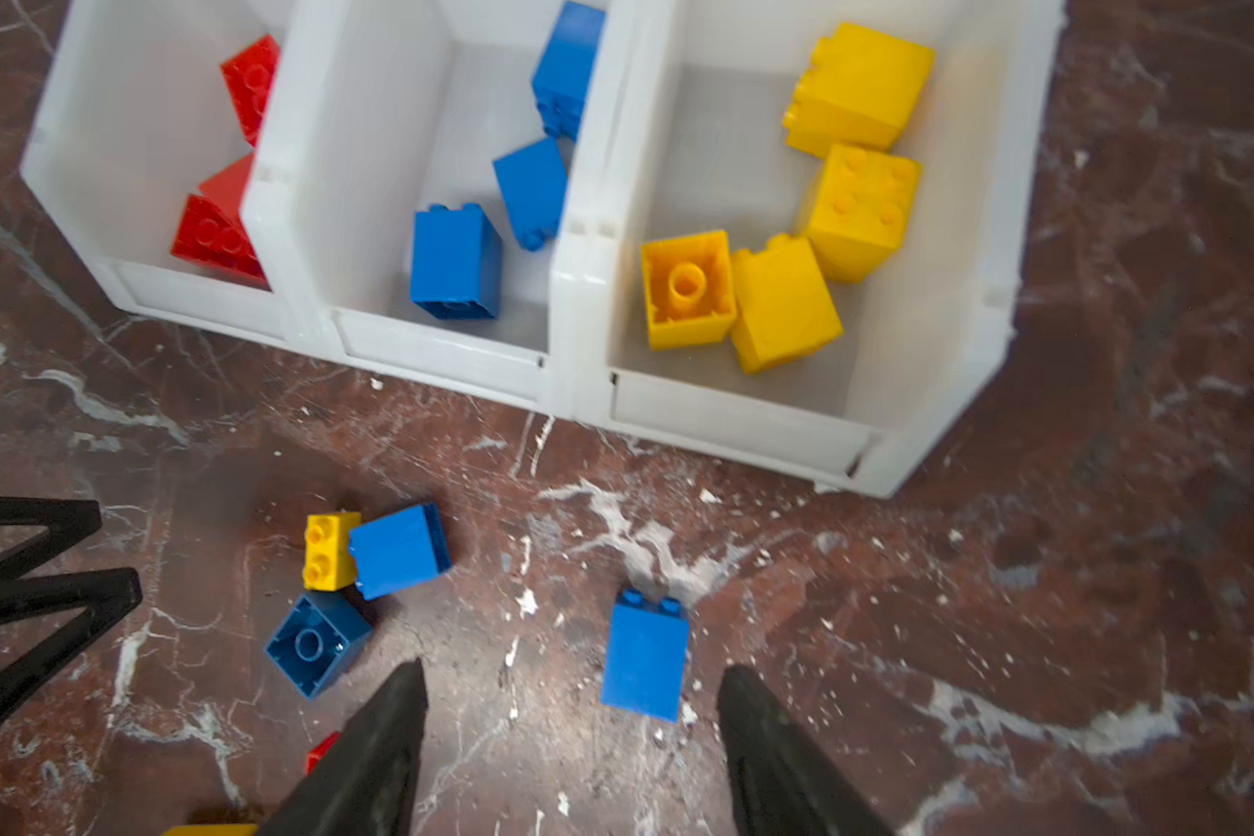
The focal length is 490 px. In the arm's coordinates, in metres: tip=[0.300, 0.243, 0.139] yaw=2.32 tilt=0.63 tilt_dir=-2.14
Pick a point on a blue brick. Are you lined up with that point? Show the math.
Blue brick: at (321, 636)
Where the gripper would land if lowered vertically: (623, 567)
Gap right in the picture ~ -0.135 m
Gap up in the picture ~ -0.030 m
Picture right, in the arm's axes = (cos(yaw), sin(yaw)) = (cos(2.32), sin(2.32)) = (-0.681, 0.732)
Picture up, in the arm's axes = (-sin(yaw), cos(yaw)) = (-0.732, -0.681)
Move = gap right * picture right + gap up * picture up = -0.135 * (-0.681, 0.732) + (-0.030) * (-0.732, -0.681) = (0.114, -0.078) m
New position = tip + move = (0.300, 0.243) + (0.114, -0.078) = (0.414, 0.165) m
Distance to move = sqrt(0.114**2 + (-0.078)**2) = 0.138 m
Lined up (within 0.02 m)? 0.138 >= 0.02, so no
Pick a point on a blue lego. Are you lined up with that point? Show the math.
Blue lego: at (648, 645)
Where the gripper would land if lowered vertically: (623, 567)
Gap right in the picture ~ 0.011 m
Gap up in the picture ~ -0.026 m
Picture right, in the arm's axes = (cos(yaw), sin(yaw)) = (cos(2.32), sin(2.32)) = (-0.681, 0.732)
Picture up, in the arm's axes = (-sin(yaw), cos(yaw)) = (-0.732, -0.681)
Move = gap right * picture right + gap up * picture up = 0.011 * (-0.681, 0.732) + (-0.026) * (-0.732, -0.681) = (0.012, 0.026) m
New position = tip + move = (0.300, 0.243) + (0.012, 0.026) = (0.312, 0.269) m
Distance to move = sqrt(0.012**2 + 0.026**2) = 0.029 m
Lined up (within 0.02 m)? 0.029 >= 0.02, so no
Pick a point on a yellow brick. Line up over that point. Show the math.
Yellow brick: at (787, 324)
Where the gripper would land if lowered vertically: (623, 567)
Gap right in the picture ~ 0.066 m
Gap up in the picture ~ 0.092 m
Picture right, in the arm's axes = (cos(yaw), sin(yaw)) = (cos(2.32), sin(2.32)) = (-0.681, 0.732)
Picture up, in the arm's axes = (-sin(yaw), cos(yaw)) = (-0.732, -0.681)
Move = gap right * picture right + gap up * picture up = 0.066 * (-0.681, 0.732) + 0.092 * (-0.732, -0.681) = (-0.112, -0.014) m
New position = tip + move = (0.300, 0.243) + (-0.112, -0.014) = (0.188, 0.229) m
Distance to move = sqrt((-0.112)**2 + (-0.014)**2) = 0.113 m
Already lined up (within 0.02 m)? 0.113 >= 0.02, so no
